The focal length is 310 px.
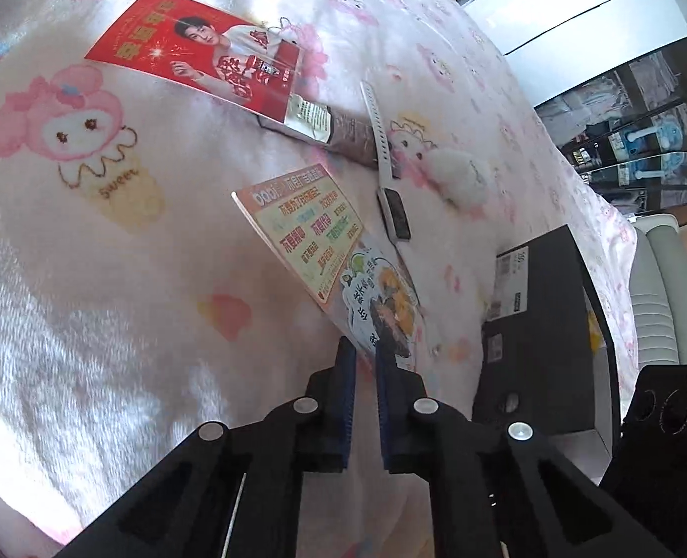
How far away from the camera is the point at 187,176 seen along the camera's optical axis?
0.125 meters

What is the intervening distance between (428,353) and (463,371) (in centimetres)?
5.0

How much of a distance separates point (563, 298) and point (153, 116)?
338 mm

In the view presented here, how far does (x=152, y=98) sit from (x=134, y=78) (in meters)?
0.019

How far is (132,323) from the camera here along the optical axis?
3.07 inches

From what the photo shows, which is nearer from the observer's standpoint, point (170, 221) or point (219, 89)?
point (170, 221)

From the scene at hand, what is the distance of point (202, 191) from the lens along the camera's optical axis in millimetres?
130

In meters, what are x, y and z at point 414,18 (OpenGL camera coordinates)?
(0.118, 0.461, -0.386)

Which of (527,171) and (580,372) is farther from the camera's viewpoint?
(527,171)

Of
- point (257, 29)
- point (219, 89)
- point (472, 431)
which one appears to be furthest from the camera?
point (257, 29)

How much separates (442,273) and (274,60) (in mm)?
211

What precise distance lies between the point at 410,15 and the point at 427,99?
0.865 ft

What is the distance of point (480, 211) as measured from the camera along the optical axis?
1.040 ft

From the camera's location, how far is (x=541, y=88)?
1.324m

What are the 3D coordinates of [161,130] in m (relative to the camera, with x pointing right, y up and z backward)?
(-0.091, 0.071, -0.118)

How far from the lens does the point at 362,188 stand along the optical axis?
21.6 cm

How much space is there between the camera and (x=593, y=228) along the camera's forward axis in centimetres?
91.5

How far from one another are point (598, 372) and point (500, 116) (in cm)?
52.7

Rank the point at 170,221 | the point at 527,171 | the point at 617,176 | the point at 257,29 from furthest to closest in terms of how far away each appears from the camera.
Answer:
the point at 617,176 > the point at 527,171 > the point at 257,29 > the point at 170,221

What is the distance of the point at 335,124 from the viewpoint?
20.7 cm

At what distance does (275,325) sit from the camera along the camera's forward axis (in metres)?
0.132

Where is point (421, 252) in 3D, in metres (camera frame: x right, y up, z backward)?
(0.060, 0.021, -0.233)

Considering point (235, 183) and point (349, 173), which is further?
point (349, 173)
